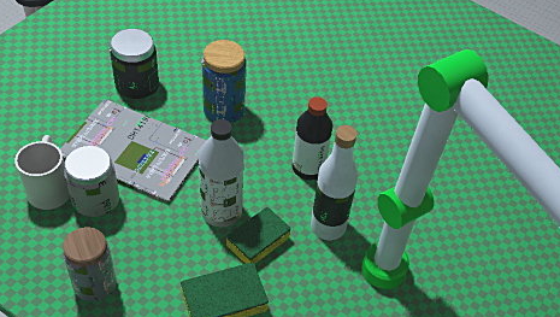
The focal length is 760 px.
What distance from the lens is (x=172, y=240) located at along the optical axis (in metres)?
1.220

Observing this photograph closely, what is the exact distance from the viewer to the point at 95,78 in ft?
4.714

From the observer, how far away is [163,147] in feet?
4.360

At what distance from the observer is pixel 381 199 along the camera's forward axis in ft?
3.475

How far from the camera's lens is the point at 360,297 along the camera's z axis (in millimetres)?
1172

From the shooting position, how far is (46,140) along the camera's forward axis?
4.059ft

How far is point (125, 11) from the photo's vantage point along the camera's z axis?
1.562 meters

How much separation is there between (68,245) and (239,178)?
265 mm

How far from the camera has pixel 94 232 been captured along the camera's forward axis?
1.087m

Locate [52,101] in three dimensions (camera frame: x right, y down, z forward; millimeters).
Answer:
(-403, -99, 1394)

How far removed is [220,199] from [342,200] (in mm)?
189

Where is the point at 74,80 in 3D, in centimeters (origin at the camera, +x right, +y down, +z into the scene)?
(-37.4, -14.2, 143.1)

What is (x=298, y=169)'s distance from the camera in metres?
1.307

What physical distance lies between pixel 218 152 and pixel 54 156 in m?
0.292

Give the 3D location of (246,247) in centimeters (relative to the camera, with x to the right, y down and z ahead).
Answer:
(-5.3, 13.9, 118.5)
